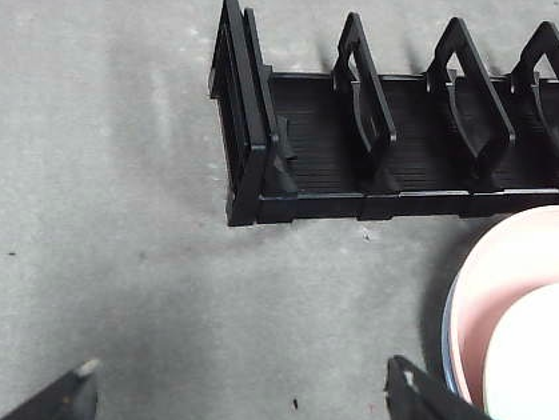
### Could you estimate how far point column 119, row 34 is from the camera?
Approximately 447 millimeters.

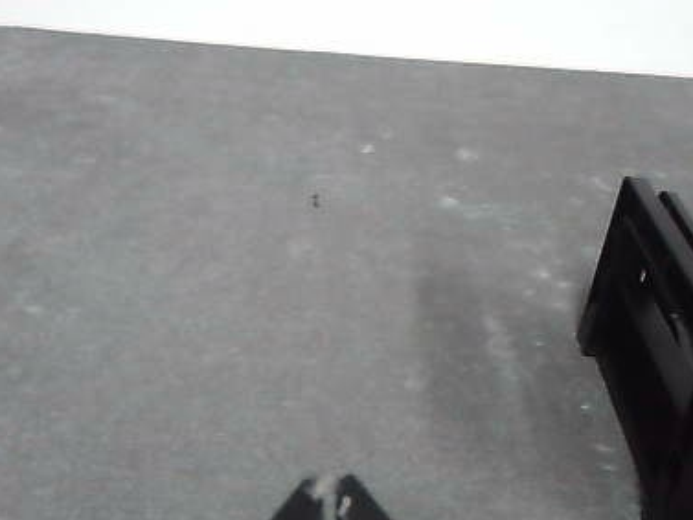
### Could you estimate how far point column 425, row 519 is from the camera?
Approximately 271 millimeters.

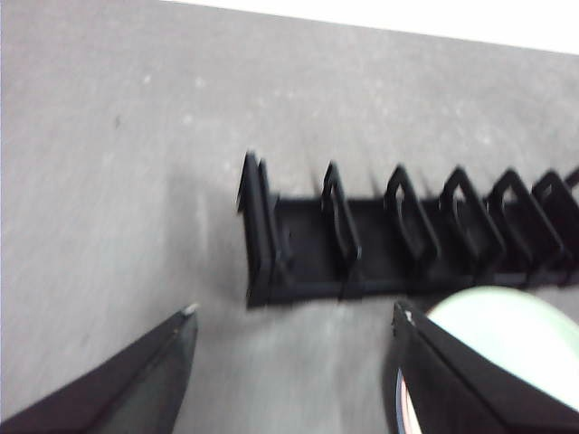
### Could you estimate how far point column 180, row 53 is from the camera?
Approximately 571 millimeters.

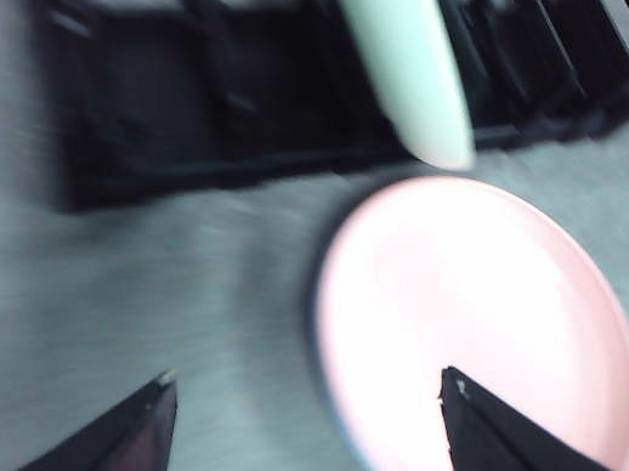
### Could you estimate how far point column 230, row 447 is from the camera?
Approximately 268 millimeters.

